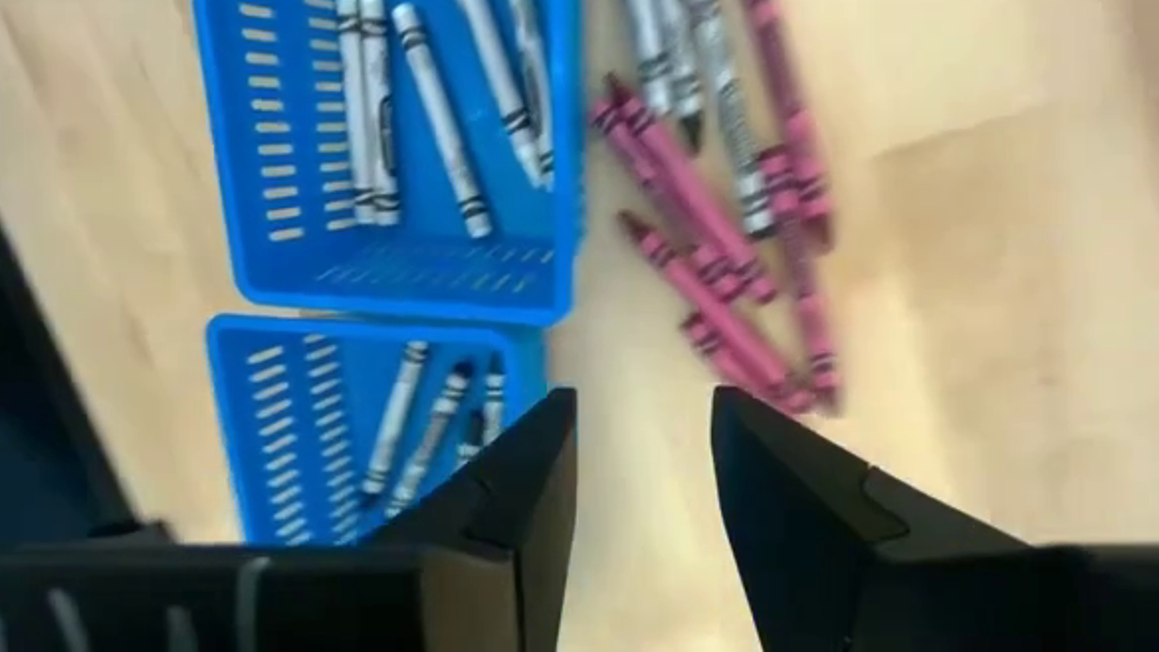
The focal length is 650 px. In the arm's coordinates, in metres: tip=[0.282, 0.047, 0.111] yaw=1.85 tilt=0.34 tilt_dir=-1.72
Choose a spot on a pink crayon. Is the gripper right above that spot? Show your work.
Pink crayon: pixel (654, 135)
Spot straight below the gripper: (723, 287)
Gap right in the image ≈ -0.025 m
Gap up in the image ≈ 0.049 m
Image right, in the arm's axes = (cos(yaw), sin(yaw)) = (cos(1.85), sin(1.85)) = (-0.276, 0.961)
Image up, in the arm's axes = (-sin(yaw), cos(yaw)) = (-0.961, -0.276)
Move = gap right × image right + gap up × image up = -0.025 × (-0.276, 0.961) + 0.049 × (-0.961, -0.276) = (-0.040, -0.038) m
New position = tip + move = (0.282, 0.047) + (-0.040, -0.038) = (0.242, 0.009) m
Length of the move = √((-0.040)² + (-0.038)²) = 0.055 m
Lined up (within 0.02 m)? 0.055 ≥ 0.02, so no
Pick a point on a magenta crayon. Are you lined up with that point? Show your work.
Magenta crayon: pixel (749, 347)
Spot straight below the gripper: (723, 287)
Gap right in the image ≈ 0.009 m
Gap up in the image ≈ -0.020 m
Image right, in the arm's axes = (cos(yaw), sin(yaw)) = (cos(1.85), sin(1.85)) = (-0.276, 0.961)
Image up, in the arm's axes = (-sin(yaw), cos(yaw)) = (-0.961, -0.276)
Move = gap right × image right + gap up × image up = 0.009 × (-0.276, 0.961) + (-0.020) × (-0.961, -0.276) = (0.017, 0.014) m
New position = tip + move = (0.282, 0.047) + (0.017, 0.014) = (0.299, 0.061) m
Length of the move = √(0.017² + 0.014²) = 0.022 m
Lined up (within 0.02 m)? 0.022 ≥ 0.02, so no
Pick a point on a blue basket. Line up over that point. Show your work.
Blue basket: pixel (314, 262)
Spot straight below the gripper: (723, 287)
Gap right in the image ≈ -0.137 m
Gap up in the image ≈ 0.006 m
Image right, in the arm's axes = (cos(yaw), sin(yaw)) = (cos(1.85), sin(1.85)) = (-0.276, 0.961)
Image up, in the arm's axes = (-sin(yaw), cos(yaw)) = (-0.961, -0.276)
Move = gap right × image right + gap up × image up = -0.137 × (-0.276, 0.961) + 0.006 × (-0.961, -0.276) = (0.032, -0.133) m
New position = tip + move = (0.282, 0.047) + (0.032, -0.133) = (0.314, -0.086) m
Length of the move = √(0.032² + (-0.133)²) = 0.137 m
Lined up already (within 0.02 m)? 0.137 ≥ 0.02, so no
